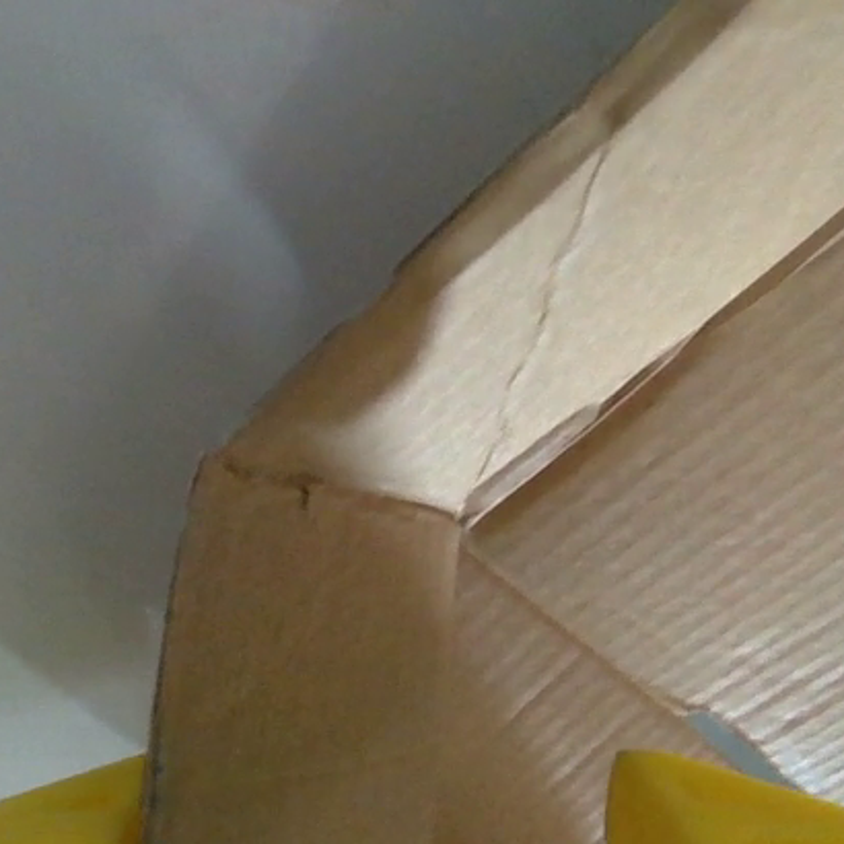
Depth aside, aligning with the cardboard at x=676, y=443 needs a move of 3.6 cm right and 3.2 cm up.
